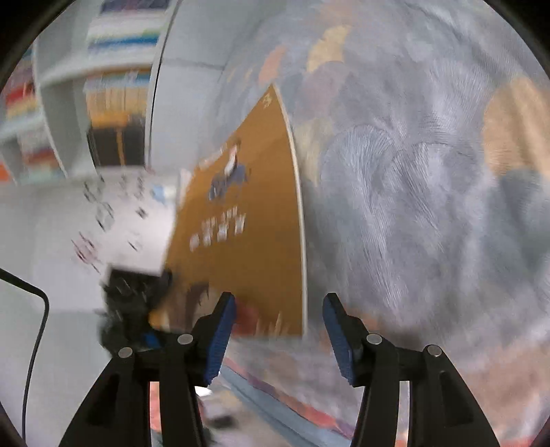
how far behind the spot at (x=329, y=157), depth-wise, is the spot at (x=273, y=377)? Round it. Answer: 8 cm
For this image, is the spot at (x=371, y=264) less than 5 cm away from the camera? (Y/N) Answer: N
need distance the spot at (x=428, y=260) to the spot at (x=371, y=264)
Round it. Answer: 3 cm
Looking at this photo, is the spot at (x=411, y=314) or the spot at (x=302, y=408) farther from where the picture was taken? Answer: the spot at (x=302, y=408)
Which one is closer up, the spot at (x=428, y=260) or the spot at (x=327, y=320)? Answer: the spot at (x=428, y=260)
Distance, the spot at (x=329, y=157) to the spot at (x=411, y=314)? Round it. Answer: 11 cm
